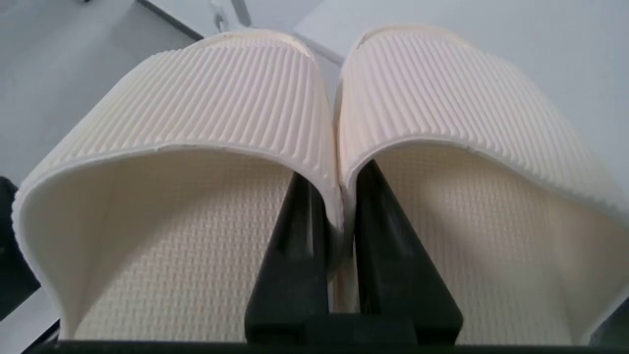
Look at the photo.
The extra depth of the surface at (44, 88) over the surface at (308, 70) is 1.51 meters.
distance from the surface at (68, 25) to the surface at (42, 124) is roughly 0.61 meters
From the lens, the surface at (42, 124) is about 1.57 meters away.
